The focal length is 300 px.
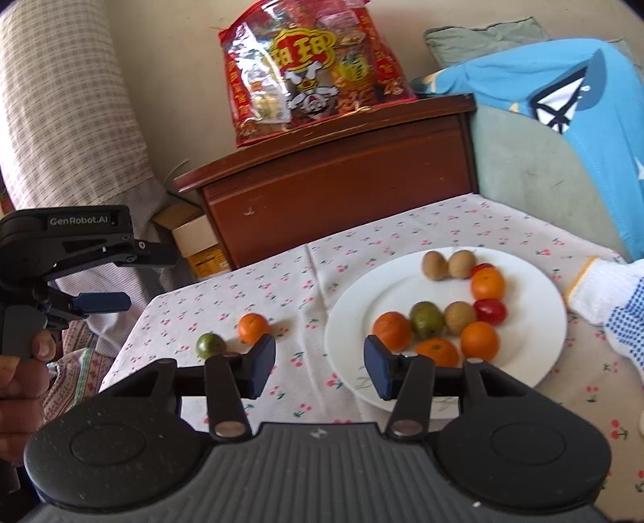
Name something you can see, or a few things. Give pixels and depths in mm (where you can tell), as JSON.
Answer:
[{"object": "dotted white glove", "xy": [616, 302]}, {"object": "blue garment", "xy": [564, 101]}, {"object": "white plate", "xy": [535, 290], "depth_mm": 208}]

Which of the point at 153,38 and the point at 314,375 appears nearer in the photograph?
the point at 314,375

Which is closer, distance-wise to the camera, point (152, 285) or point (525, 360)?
point (525, 360)

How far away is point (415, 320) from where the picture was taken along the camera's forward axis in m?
0.217

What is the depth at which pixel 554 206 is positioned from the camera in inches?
10.85

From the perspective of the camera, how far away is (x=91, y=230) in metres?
0.119

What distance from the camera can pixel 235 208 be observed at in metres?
0.461

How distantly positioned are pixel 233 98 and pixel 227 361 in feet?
2.130

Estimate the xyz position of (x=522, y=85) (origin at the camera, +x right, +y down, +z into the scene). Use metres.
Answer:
(0.243, -0.220, 0.244)

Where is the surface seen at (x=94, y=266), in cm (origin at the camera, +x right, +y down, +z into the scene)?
(-13.3, -0.3, 14.2)

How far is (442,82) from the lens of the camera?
0.444 m

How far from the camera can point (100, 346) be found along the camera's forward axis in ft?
1.573

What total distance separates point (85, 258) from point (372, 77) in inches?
22.20

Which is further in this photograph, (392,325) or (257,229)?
(257,229)

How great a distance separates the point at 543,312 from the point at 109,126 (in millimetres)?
796

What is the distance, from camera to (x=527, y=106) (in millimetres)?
253

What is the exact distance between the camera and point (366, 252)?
0.376 metres

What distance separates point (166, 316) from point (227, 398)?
390 mm
